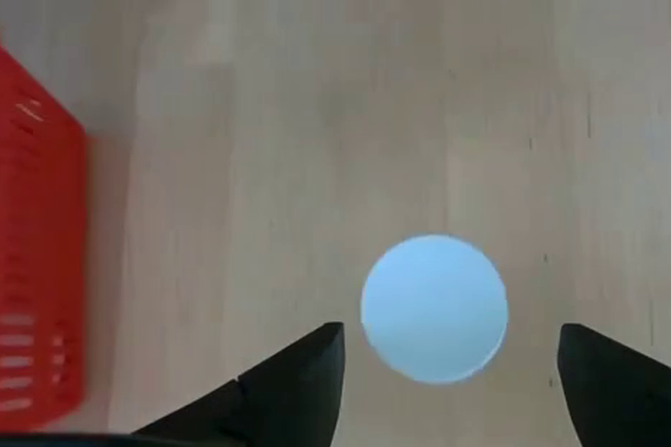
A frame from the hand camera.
I'm curious how wide the white cap at (435, 309) is.
Options: 3.6 cm | 6.4 cm | 1.1 cm | 2.0 cm
=> 3.6 cm
